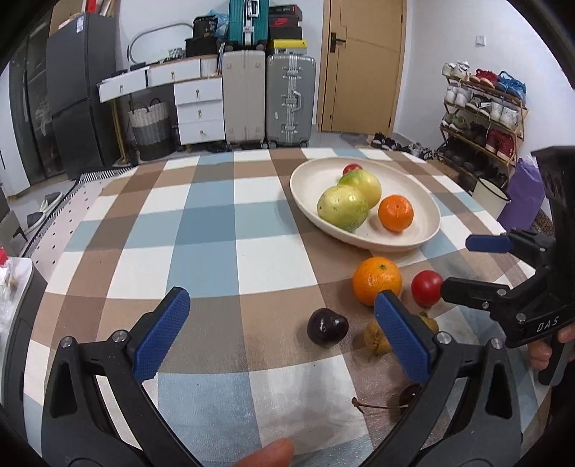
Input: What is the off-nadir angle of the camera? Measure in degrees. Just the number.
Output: 48
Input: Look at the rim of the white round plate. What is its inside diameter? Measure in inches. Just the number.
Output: 7.5
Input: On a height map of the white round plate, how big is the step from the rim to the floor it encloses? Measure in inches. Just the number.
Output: 1.0
